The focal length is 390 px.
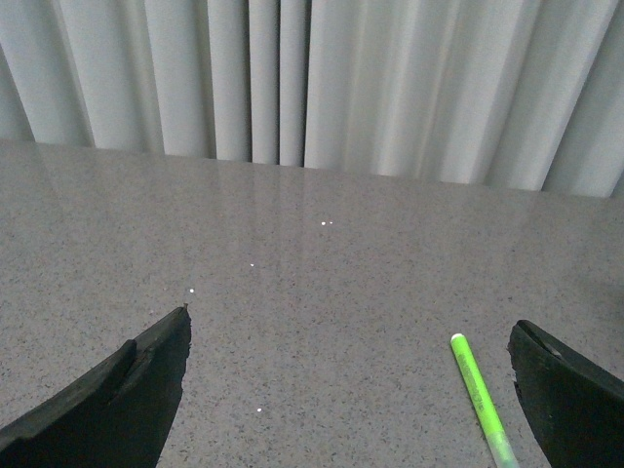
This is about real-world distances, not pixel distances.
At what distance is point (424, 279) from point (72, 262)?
1.386ft

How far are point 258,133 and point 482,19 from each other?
0.400 meters

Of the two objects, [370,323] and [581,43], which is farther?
[581,43]

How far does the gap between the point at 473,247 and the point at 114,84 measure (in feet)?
2.182

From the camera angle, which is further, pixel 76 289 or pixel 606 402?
pixel 76 289

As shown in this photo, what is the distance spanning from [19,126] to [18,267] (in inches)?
19.40

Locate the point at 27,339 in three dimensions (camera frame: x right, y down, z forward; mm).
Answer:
(-266, 94, 361)

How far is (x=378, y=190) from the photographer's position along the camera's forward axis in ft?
2.194

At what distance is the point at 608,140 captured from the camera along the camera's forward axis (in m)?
0.651

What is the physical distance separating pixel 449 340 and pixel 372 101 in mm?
448

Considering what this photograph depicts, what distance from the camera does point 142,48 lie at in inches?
25.96

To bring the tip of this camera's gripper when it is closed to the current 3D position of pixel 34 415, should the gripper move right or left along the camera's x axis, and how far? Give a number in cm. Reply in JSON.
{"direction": "left", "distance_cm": 5.4}

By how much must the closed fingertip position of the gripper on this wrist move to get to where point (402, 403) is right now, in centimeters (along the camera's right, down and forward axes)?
(6.6, 11.4, 21.9)

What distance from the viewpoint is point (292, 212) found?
1.939 ft

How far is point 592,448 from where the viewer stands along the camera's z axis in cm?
7.4

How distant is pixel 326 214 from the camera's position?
1.923 ft

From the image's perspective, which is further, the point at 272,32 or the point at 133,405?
the point at 272,32

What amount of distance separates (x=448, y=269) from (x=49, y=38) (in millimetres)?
765

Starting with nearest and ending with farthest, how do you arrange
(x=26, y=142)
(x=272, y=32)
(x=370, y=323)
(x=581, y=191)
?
(x=370, y=323), (x=272, y=32), (x=581, y=191), (x=26, y=142)

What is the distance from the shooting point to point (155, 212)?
57.5 centimetres

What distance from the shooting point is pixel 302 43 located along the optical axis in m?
0.612

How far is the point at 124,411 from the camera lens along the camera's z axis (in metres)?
0.071

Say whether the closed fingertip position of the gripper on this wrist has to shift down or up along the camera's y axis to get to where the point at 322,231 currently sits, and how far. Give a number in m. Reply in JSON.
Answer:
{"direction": "up", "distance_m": 0.032}

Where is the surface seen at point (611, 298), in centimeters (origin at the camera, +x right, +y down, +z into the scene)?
(34.8, 6.9, 44.7)

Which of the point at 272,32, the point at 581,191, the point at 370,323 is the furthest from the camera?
the point at 581,191

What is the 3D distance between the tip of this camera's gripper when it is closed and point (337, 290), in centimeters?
34.2

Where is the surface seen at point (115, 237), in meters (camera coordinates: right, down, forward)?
(-0.260, -0.003, 0.513)
